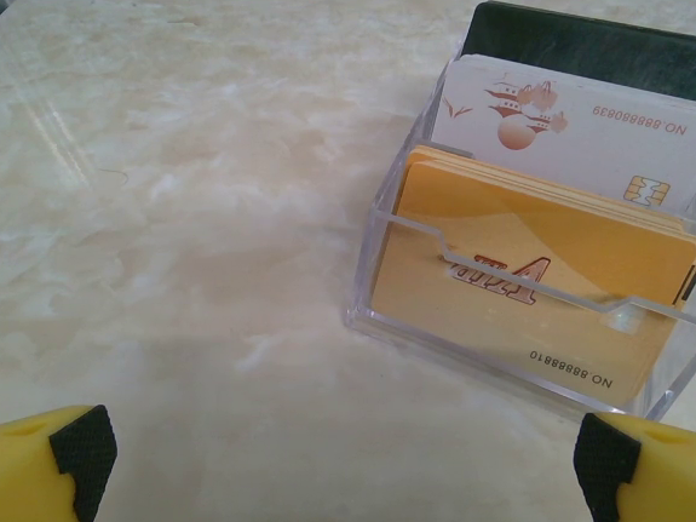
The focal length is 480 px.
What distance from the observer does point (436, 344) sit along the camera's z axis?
174 mm

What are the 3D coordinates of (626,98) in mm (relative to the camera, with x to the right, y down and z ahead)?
(87, -51, 149)

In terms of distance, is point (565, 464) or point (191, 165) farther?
point (191, 165)

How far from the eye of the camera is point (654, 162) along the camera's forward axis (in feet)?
0.497

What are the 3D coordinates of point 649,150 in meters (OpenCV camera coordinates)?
(0.095, -0.035, 0.151)

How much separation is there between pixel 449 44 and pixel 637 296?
232mm

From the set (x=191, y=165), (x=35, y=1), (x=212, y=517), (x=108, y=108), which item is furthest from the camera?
(x=35, y=1)

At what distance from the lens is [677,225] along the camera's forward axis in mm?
136

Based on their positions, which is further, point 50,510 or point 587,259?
point 587,259

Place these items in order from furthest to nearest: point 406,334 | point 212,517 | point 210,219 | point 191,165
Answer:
point 191,165
point 210,219
point 406,334
point 212,517

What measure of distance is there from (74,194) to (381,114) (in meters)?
0.164

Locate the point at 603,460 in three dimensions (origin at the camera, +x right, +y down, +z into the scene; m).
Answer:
(0.046, 0.036, 0.085)

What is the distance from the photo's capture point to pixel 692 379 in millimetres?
165

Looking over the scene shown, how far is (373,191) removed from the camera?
226 millimetres

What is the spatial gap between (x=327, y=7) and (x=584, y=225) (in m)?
0.287

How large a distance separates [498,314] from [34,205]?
8.53 inches

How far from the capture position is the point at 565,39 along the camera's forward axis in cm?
17.3

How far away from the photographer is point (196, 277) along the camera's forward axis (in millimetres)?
196

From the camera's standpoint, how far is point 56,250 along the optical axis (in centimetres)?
20.7

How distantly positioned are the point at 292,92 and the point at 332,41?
0.064 meters

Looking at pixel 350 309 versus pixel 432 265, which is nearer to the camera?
pixel 432 265

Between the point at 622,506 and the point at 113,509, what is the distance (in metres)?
0.137

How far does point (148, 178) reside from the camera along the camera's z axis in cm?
23.5
